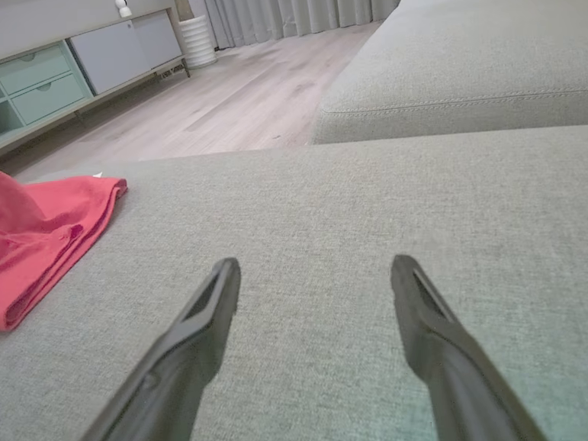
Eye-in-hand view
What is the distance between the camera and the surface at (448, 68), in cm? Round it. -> 53 centimeters.
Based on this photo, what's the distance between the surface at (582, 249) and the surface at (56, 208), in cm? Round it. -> 37 centimeters.
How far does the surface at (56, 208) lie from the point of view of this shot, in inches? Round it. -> 13 inches.
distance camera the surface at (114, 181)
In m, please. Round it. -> 0.33 meters.
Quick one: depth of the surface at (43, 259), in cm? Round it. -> 26 centimeters.
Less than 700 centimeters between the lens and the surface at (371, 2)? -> Yes.
